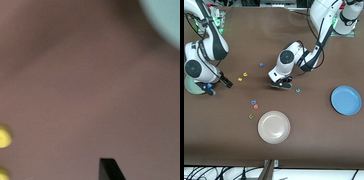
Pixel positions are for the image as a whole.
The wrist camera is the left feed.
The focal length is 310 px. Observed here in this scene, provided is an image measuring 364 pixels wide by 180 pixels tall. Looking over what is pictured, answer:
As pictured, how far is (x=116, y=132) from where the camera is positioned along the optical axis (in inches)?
12.59

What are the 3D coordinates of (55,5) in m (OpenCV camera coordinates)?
(-0.027, -0.069, 0.242)

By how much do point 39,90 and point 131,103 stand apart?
3.62 inches

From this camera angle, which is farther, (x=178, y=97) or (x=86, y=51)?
(x=178, y=97)

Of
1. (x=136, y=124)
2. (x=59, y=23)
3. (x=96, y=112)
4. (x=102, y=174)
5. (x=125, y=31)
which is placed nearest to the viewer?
(x=102, y=174)

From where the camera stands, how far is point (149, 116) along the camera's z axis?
0.322m

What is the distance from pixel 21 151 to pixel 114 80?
11.2cm

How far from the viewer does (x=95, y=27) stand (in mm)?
261

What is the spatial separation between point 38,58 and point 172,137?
0.170m

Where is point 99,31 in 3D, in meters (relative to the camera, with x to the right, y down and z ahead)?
(0.008, -0.050, 0.264)

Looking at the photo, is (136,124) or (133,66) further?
(136,124)

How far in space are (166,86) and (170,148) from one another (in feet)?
0.246

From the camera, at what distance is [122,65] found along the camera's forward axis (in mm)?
286

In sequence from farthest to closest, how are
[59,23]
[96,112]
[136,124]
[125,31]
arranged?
1. [136,124]
2. [96,112]
3. [125,31]
4. [59,23]

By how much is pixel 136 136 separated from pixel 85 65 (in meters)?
0.100

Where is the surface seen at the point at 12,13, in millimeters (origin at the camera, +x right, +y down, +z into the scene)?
(-61, -61, 235)

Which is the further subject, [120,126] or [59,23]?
[120,126]

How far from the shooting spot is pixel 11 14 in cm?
23.5

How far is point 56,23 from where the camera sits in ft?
0.818

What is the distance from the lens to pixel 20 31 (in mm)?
244

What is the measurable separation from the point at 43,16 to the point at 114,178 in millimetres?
153

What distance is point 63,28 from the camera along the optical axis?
0.254m

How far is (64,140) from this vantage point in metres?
0.306
